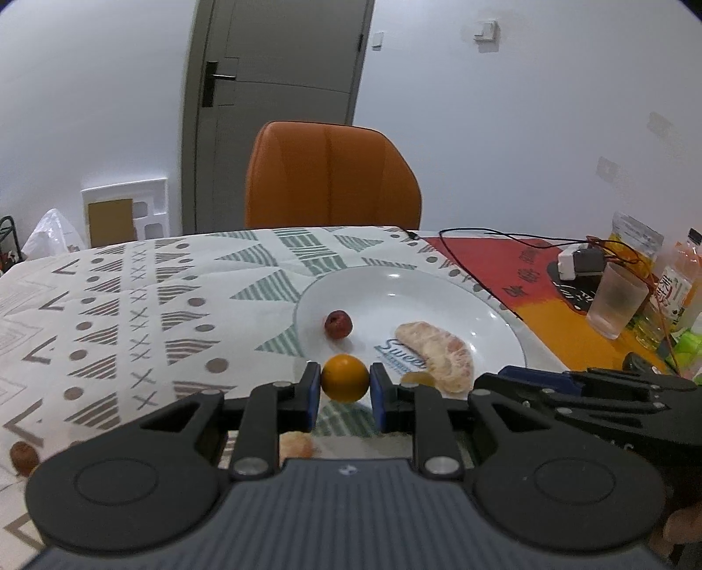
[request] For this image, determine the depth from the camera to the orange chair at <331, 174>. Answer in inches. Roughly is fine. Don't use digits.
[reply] thirty inches
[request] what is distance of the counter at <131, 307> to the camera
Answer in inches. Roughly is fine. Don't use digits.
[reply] eleven inches
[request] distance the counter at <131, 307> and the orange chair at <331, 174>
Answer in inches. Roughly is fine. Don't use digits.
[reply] twenty-four inches
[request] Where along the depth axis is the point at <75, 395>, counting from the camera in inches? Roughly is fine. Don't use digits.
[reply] seven inches
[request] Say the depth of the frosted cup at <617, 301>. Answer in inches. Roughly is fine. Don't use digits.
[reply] fourteen inches
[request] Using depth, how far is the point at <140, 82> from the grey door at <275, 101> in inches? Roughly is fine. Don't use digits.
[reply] twenty-seven inches
